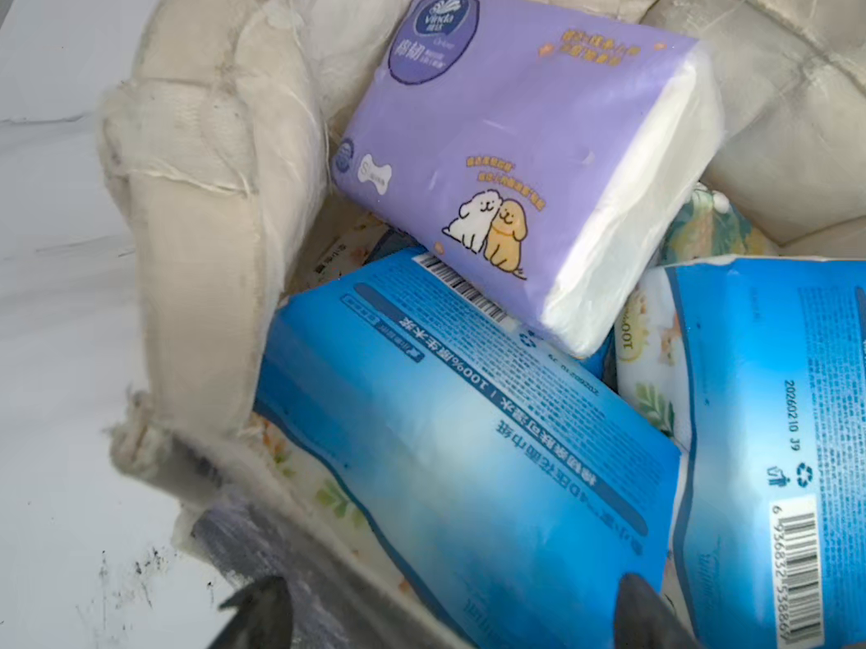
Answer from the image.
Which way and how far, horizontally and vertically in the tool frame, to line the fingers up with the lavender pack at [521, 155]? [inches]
Aligning the claw with the lavender pack at [521, 155] in gripper coordinates takes 0.8 inches right and 1.8 inches up.
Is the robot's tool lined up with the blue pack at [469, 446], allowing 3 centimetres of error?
Yes.
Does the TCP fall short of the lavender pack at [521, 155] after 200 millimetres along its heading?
No.
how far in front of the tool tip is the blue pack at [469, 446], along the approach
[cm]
Depth-wise, along the approach, the blue pack at [469, 446] lies in front of the fingers by 5.6 centimetres.
